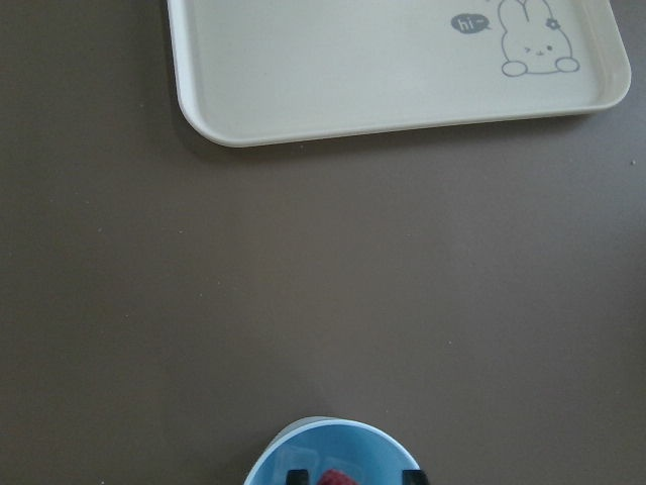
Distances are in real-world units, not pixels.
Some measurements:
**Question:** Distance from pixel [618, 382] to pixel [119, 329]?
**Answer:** The distance of pixel [119, 329] from pixel [618, 382] is about 11.7 in.

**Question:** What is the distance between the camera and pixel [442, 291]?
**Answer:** Pixel [442, 291] has a depth from the camera of 11.3 in.

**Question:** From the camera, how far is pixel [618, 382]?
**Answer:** The camera depth at pixel [618, 382] is 11.3 in.

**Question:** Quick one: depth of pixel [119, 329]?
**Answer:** Pixel [119, 329] is at a depth of 10.2 in.

